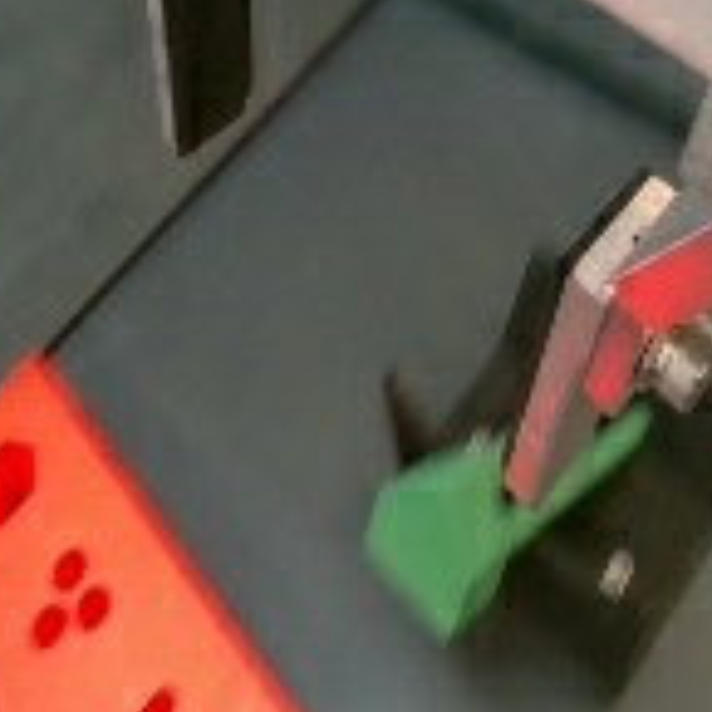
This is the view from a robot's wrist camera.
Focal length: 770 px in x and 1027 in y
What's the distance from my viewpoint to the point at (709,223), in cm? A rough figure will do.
Relative to the camera, the point at (709,223) sits at a depth of 10 centimeters.

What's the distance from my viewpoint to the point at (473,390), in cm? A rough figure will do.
Relative to the camera, the point at (473,390) sits at a depth of 39 centimeters.

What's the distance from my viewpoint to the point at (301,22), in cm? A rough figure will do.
Relative to the camera, the point at (301,22) sits at a depth of 51 centimeters.

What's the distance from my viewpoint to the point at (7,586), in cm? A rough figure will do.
Relative to the camera, the point at (7,586) sits at a depth of 33 centimeters.

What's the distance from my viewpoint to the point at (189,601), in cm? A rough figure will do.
Relative to the camera, the point at (189,601) sits at a depth of 32 centimeters.

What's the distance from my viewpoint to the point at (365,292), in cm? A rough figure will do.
Relative to the camera, the point at (365,292) sits at a depth of 44 centimeters.

